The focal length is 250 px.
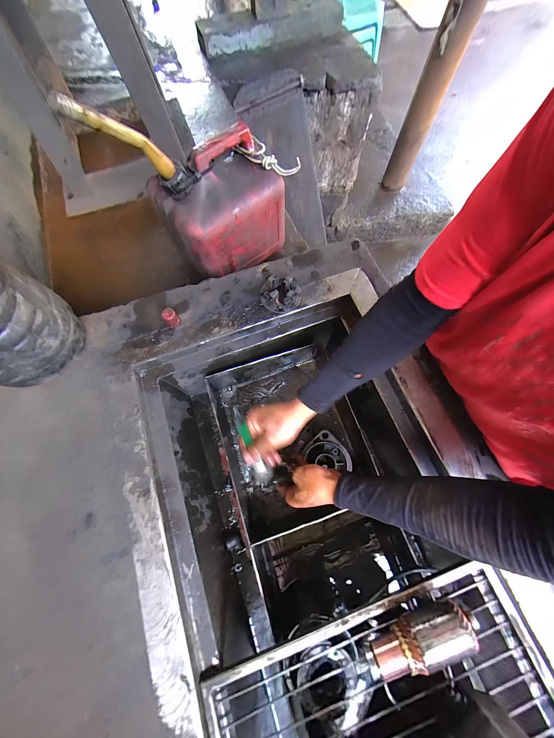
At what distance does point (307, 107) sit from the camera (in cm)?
102.4

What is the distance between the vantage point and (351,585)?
0.69 metres

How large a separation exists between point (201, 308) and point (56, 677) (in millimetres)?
553

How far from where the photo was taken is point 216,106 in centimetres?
89.3

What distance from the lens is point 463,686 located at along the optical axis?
0.33 m

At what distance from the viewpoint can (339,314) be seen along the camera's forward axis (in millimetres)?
517

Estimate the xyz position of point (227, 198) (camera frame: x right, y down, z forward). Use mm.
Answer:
(-98, -337, 500)

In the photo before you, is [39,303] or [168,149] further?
[168,149]

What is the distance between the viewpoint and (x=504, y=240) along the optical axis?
207 millimetres

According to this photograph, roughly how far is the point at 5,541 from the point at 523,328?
68.6 centimetres

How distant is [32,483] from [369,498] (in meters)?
0.51

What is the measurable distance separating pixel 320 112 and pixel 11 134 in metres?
1.08

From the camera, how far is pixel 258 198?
51.4 centimetres

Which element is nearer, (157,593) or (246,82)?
(157,593)

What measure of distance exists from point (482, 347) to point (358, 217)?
5.534 feet

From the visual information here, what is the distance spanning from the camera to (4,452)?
1.325ft

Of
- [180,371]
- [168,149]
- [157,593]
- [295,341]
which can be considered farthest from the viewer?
[168,149]

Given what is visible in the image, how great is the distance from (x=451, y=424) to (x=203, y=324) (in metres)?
0.47

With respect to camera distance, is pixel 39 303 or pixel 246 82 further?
pixel 246 82

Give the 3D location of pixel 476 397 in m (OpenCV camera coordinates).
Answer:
(0.265, 0.038, 0.336)

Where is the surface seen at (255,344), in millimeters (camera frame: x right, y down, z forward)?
(-43, -48, 502)

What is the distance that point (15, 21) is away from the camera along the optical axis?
643 mm

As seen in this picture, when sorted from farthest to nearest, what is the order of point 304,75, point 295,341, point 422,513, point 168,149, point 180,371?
point 304,75, point 168,149, point 295,341, point 180,371, point 422,513
